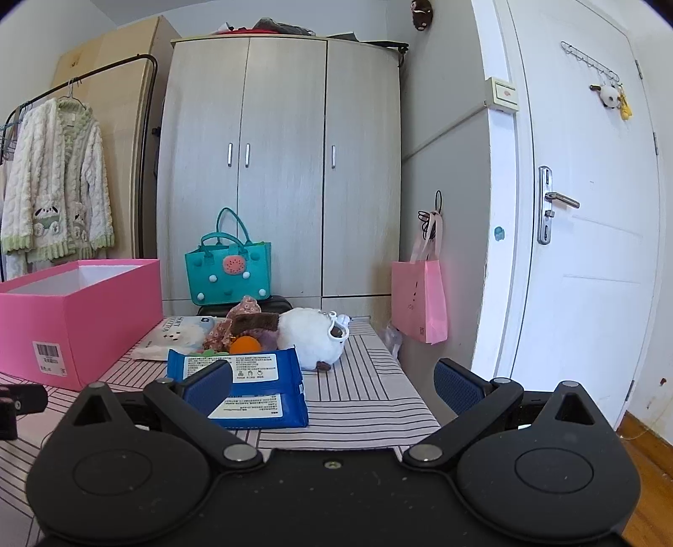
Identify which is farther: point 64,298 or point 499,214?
point 499,214

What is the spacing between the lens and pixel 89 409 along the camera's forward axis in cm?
6.4

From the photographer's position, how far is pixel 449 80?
0.830 m

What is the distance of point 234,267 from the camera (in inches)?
41.34

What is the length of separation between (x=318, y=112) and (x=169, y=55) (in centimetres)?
95.5

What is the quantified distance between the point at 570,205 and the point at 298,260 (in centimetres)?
102.4

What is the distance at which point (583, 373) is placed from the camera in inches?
32.56

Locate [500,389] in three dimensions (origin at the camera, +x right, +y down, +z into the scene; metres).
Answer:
(0.050, 0.028, 0.080)

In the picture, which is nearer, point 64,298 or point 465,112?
point 64,298

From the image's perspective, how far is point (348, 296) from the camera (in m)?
1.373

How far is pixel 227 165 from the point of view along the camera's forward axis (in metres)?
1.145

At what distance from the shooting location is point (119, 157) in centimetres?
110.7

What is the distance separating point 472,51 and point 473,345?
872 mm

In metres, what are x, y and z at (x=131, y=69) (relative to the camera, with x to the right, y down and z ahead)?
(-0.987, -1.097, 1.011)

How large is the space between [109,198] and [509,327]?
1.656 m

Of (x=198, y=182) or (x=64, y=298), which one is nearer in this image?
(x=64, y=298)

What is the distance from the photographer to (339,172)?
124.7 centimetres

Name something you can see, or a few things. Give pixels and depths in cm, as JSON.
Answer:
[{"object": "blue packet", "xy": [253, 379], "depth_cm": 27.7}, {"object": "wardrobe", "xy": [278, 168], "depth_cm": 119.3}]
